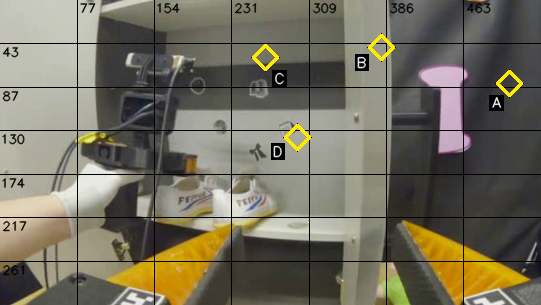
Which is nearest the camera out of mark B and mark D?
mark B
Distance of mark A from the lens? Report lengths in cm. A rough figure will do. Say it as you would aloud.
seventy-three centimetres
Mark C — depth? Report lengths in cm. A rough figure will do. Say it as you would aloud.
sixty-eight centimetres
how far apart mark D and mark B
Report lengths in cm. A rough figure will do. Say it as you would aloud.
fifty-seven centimetres
